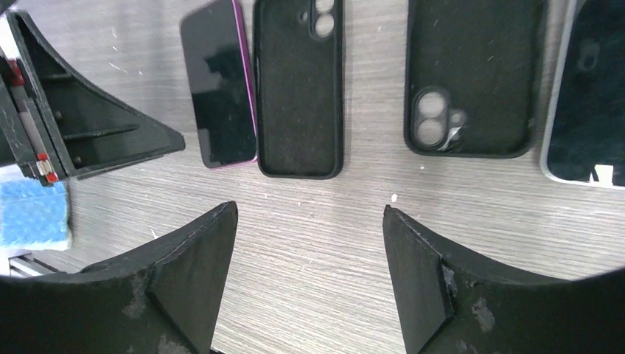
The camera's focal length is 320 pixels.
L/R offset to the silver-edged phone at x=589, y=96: 14.9 cm to the right
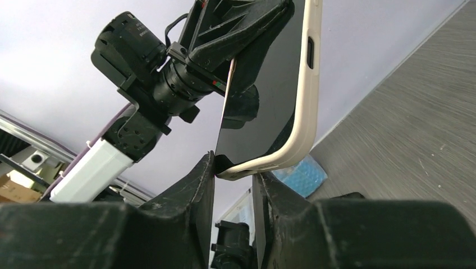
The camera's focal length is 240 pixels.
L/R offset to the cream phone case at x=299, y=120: 2.7 cm to the right
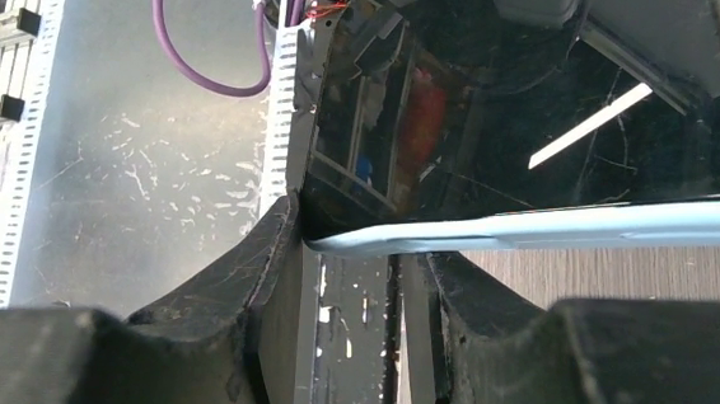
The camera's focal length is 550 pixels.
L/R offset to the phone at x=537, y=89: 3.3 cm to the right
